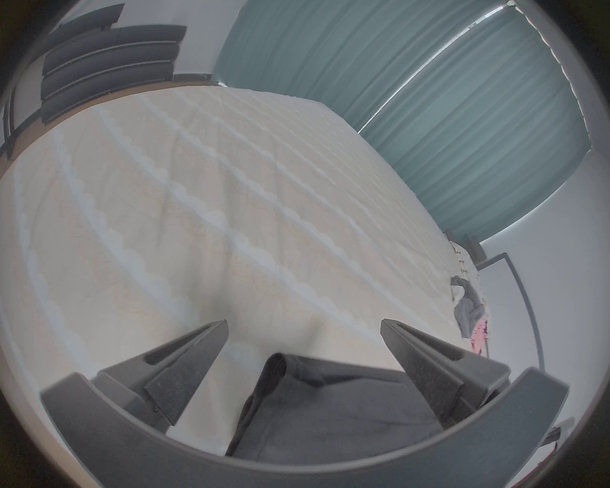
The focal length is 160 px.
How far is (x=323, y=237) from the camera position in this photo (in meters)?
0.22

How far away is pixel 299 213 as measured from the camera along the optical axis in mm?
214

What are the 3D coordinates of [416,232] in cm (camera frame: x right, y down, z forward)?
(39.8, -4.2, 51.7)

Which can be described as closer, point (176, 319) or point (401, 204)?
point (176, 319)

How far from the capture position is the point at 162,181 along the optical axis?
0.13 m

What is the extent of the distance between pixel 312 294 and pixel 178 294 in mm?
120

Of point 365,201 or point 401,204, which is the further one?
point 401,204

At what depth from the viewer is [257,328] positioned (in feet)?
0.39

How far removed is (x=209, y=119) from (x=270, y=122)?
0.483 ft

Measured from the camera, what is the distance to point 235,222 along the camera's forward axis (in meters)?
0.15

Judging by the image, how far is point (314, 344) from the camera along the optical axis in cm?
13.9

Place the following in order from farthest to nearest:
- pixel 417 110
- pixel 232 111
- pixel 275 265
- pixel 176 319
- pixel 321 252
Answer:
pixel 417 110 → pixel 232 111 → pixel 321 252 → pixel 275 265 → pixel 176 319

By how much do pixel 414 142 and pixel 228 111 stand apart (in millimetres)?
1408

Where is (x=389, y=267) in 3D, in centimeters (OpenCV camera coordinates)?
(15.9, 4.2, 28.5)

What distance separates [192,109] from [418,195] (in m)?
1.68

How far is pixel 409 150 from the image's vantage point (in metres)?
1.09

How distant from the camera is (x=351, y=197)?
0.33m

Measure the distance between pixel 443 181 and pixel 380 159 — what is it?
0.83m

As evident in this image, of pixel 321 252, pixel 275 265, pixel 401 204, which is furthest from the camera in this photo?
pixel 401 204

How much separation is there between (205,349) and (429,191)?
5.745 ft

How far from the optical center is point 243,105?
11.76 inches

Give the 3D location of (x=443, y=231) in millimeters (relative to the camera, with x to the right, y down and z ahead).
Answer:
(1485, -142, 1442)

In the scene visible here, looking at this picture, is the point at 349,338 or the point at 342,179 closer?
the point at 349,338
